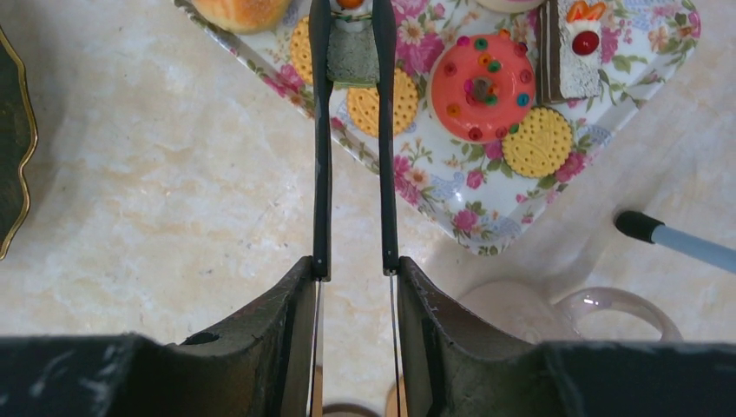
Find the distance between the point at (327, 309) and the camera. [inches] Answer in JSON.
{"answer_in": 11.8}
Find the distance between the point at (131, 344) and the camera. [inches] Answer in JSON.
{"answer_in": 1.3}
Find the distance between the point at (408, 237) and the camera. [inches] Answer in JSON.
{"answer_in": 11.3}
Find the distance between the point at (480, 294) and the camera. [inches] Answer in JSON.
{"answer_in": 10.8}
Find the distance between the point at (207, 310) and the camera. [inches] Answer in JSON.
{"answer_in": 11.8}
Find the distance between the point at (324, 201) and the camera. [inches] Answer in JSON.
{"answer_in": 5.5}
